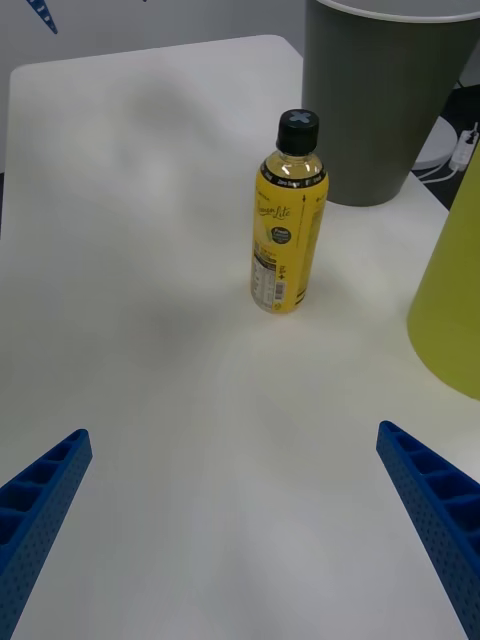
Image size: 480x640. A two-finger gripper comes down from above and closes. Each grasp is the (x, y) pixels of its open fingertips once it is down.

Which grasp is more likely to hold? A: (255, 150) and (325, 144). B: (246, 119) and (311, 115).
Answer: A

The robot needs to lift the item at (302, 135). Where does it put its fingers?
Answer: [[260, 147], [327, 164]]

